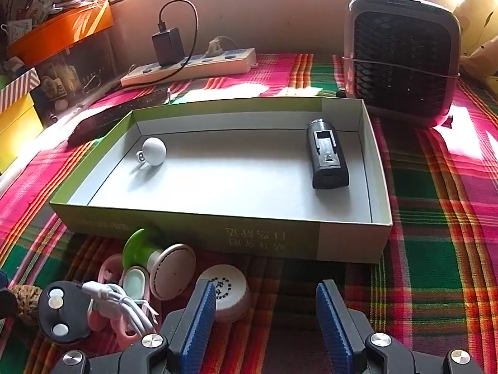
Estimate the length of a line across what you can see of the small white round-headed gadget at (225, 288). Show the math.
Actual span ≈ 3.0 cm
Edge pixels: (215, 265), (239, 318)
Span in the image = √((239 - 215)² + (318 - 265)²) = 58 px
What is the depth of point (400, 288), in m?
0.14
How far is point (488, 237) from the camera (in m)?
0.15
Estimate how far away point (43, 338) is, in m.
0.14
